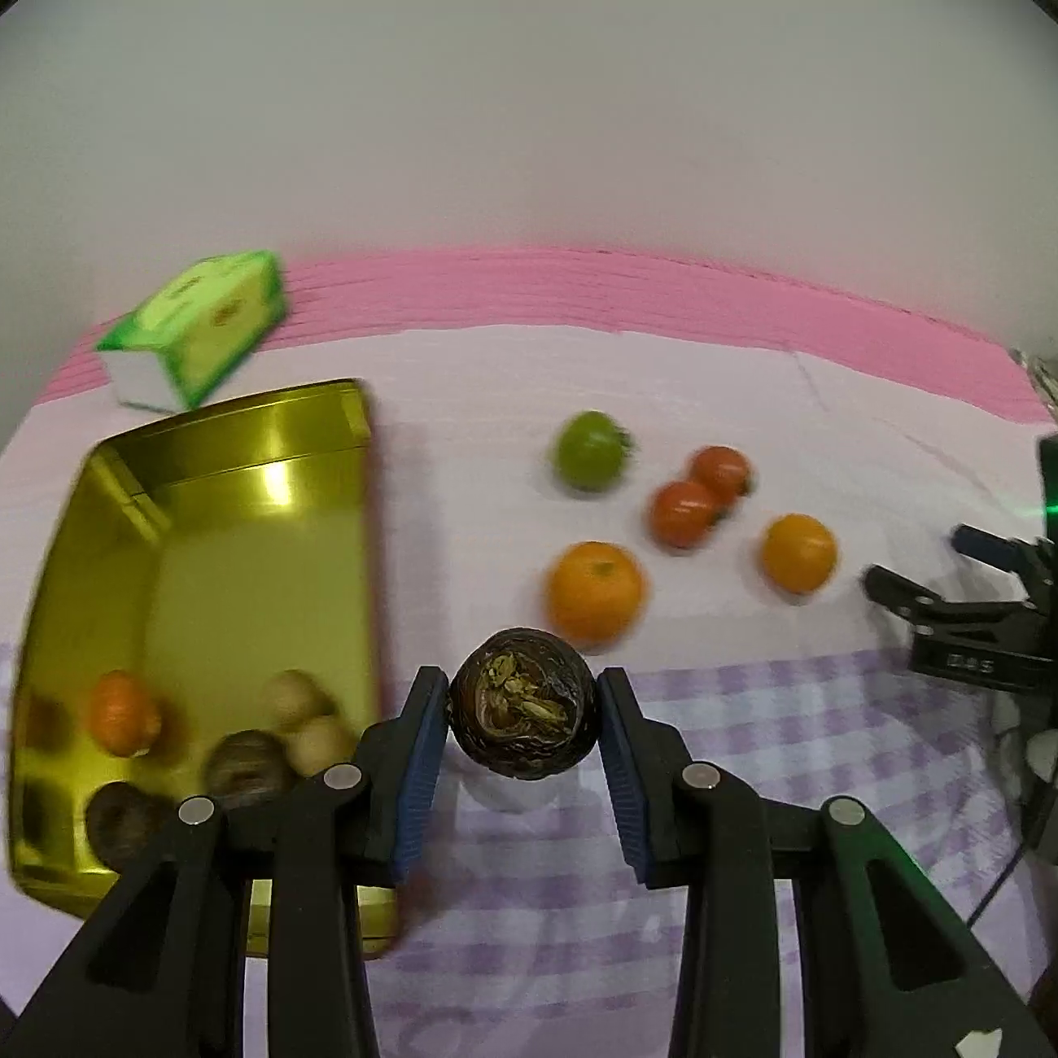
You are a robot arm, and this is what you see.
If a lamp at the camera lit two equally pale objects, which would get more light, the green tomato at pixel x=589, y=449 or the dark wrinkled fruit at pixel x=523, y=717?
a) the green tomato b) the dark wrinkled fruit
b
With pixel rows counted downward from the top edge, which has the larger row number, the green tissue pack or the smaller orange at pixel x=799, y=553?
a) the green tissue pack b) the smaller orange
b
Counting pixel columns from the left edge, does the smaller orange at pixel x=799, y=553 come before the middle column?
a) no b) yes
a
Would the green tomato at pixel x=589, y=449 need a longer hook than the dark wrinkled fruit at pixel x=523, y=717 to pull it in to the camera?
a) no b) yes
b
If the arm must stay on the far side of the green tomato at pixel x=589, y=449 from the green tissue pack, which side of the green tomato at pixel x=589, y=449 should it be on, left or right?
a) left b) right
b
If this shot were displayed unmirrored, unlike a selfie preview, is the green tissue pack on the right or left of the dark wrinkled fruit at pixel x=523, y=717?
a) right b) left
b
